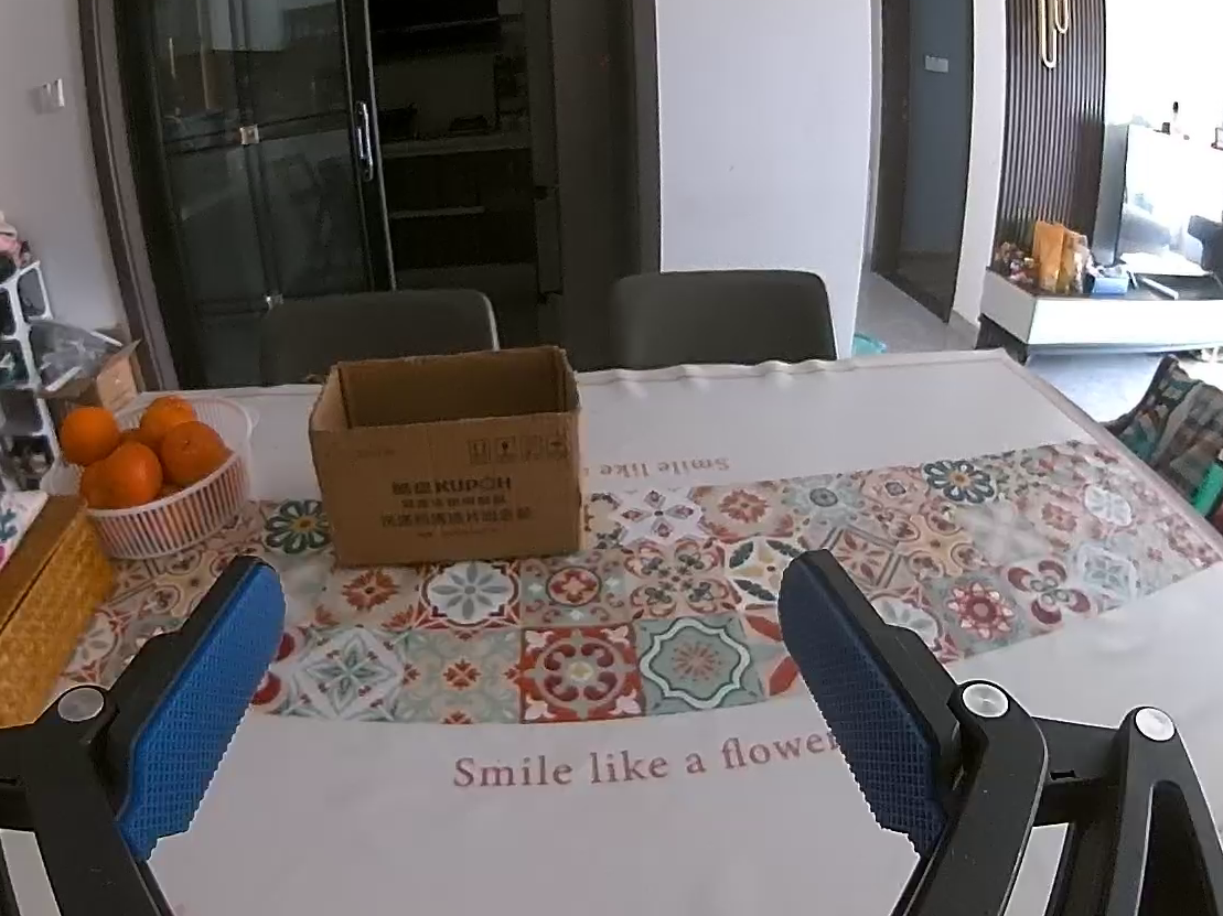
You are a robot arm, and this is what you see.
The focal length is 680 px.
Checking: how far is the woven tissue box at (0, 665) from the patterned cloth at (993, 550)? Tell me briefly.

About 0.914 meters.

Ignore everything else; how wide is the brown cardboard box at (441, 456)? Tell me briefly.

Approximately 0.228 meters.

Tell me: the patterned cloth at (993, 550) or the woven tissue box at (0, 665), which is nearer the camera? Tell me briefly.

The woven tissue box, it seems.

